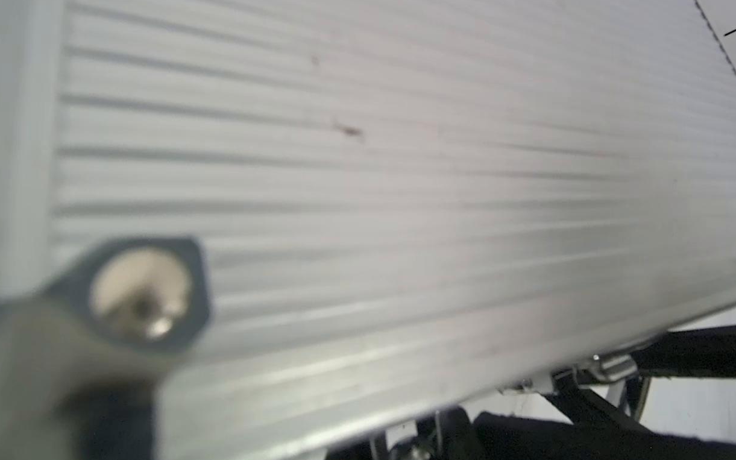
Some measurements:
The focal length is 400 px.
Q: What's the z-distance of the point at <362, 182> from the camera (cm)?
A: 5.3
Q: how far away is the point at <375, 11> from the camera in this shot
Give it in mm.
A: 65
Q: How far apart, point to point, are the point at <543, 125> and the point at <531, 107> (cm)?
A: 0.4
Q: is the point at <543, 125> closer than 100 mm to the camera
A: Yep.
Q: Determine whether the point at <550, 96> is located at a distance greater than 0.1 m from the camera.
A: Nope.
